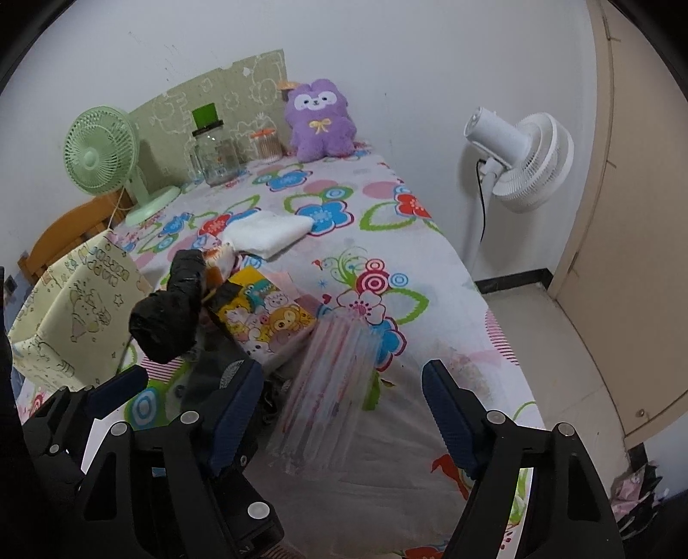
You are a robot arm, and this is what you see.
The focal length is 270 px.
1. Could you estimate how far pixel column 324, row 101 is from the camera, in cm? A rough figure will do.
The camera is 44 cm from pixel column 324, row 101.
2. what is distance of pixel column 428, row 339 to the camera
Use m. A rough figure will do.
It's about 0.17 m away.
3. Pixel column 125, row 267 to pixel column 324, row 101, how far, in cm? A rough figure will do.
It comes to 48 cm.
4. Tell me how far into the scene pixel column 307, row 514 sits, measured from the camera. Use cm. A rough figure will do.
The camera is 10 cm from pixel column 307, row 514.
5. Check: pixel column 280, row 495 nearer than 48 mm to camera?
no
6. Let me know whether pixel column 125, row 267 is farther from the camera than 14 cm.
yes
